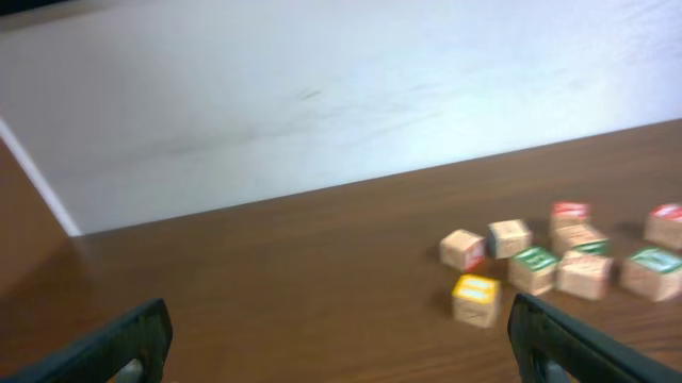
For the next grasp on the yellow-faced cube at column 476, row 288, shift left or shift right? right
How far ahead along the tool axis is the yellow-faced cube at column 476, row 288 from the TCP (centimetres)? 16.7
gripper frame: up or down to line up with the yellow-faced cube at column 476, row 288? down
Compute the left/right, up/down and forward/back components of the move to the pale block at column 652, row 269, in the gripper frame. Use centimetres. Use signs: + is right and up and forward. 26.3, -11.4, 16.1
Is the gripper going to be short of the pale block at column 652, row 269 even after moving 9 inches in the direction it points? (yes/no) No
